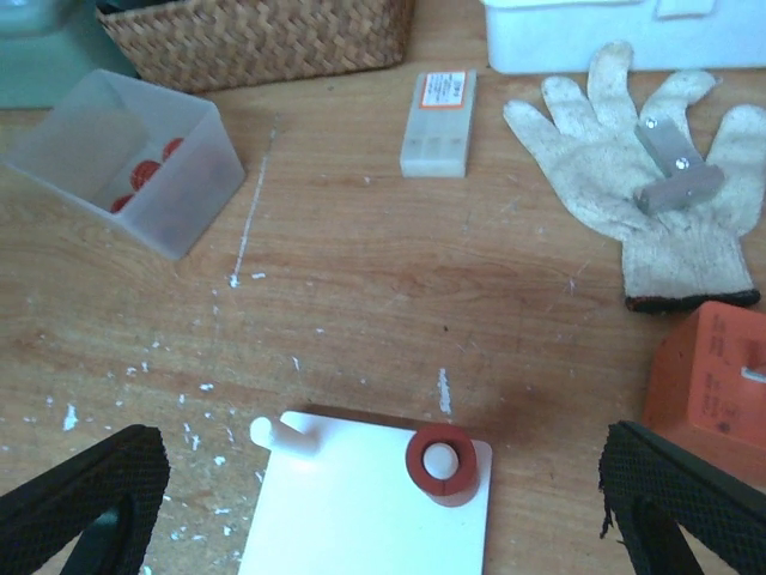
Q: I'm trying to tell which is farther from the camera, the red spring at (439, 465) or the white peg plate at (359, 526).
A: white peg plate
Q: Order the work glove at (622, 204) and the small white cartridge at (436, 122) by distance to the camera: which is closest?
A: work glove
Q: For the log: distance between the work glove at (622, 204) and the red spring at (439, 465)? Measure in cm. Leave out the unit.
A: 21.2
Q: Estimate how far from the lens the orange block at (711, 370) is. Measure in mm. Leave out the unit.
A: 194
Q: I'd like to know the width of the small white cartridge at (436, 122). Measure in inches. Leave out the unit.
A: 2.0
